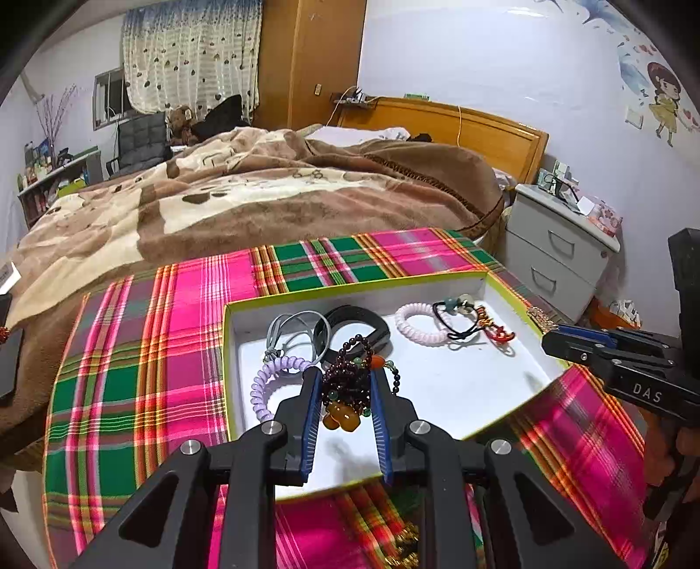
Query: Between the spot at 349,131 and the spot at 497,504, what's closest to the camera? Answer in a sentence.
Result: Comparing the spot at 349,131 and the spot at 497,504, the smaller distance from the camera belongs to the spot at 497,504.
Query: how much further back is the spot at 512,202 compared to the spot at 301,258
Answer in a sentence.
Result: The spot at 512,202 is farther from the camera than the spot at 301,258 by 47.3 cm.
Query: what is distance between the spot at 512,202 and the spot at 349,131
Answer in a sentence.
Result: The distance separating the spot at 512,202 and the spot at 349,131 is roughly 105.5 cm.
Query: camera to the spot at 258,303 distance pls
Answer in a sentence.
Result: The camera sees the spot at 258,303 at a depth of 21.1 cm.
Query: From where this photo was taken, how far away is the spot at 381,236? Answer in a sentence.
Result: The spot at 381,236 lies at roughly 39.0 cm from the camera.
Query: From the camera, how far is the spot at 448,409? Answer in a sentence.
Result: The picture puts the spot at 448,409 at a depth of 18.2 cm.
